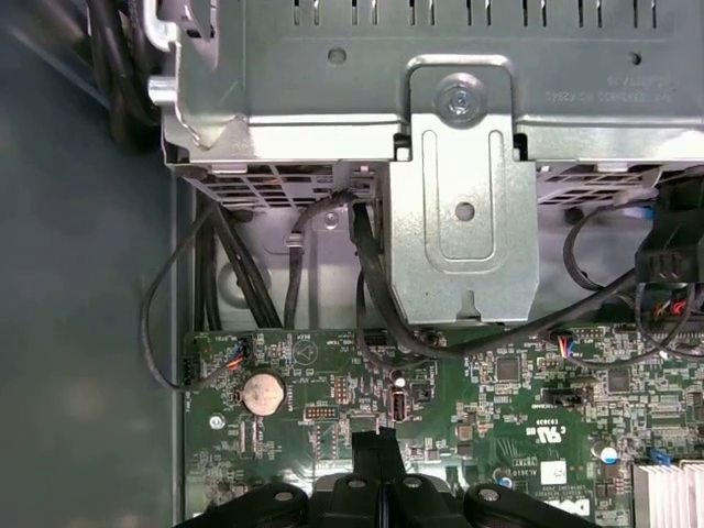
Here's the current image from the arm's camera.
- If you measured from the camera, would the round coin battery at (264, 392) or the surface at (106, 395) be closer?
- The surface at (106, 395)
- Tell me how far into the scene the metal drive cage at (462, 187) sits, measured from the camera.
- About 0.141 metres
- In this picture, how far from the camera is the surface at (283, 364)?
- About 0.217 metres
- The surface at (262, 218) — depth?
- About 0.237 metres
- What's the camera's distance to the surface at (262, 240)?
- About 0.236 metres
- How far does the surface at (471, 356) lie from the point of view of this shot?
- About 0.220 metres
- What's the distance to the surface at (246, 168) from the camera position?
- About 0.145 metres
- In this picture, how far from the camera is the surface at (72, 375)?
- About 0.134 metres
